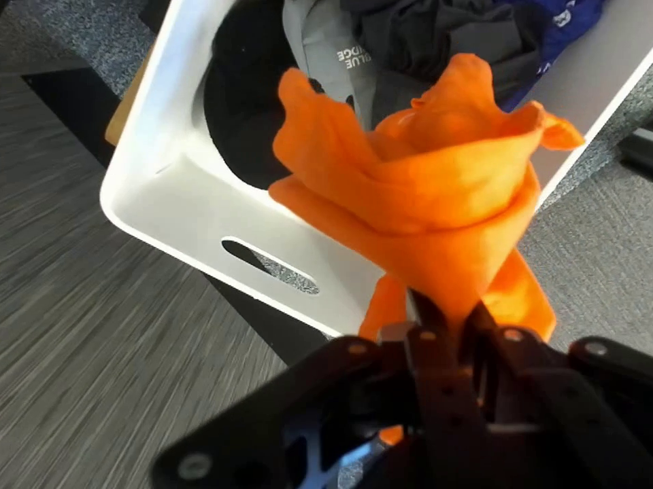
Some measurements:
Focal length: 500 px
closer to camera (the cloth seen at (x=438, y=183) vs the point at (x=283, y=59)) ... cloth seen at (x=438, y=183)
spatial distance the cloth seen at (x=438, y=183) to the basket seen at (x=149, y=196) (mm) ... 357
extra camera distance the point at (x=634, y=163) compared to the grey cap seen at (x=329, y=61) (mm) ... 704
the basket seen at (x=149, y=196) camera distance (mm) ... 447
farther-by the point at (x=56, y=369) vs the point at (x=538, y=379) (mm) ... 562
